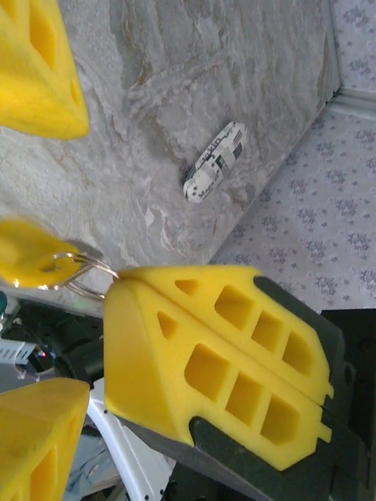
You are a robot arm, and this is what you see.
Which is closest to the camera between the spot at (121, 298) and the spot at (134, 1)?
The spot at (121, 298)
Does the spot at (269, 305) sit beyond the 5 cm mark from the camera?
Yes
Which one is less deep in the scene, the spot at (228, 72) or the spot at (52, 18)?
The spot at (52, 18)
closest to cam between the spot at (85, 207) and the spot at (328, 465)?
The spot at (328, 465)
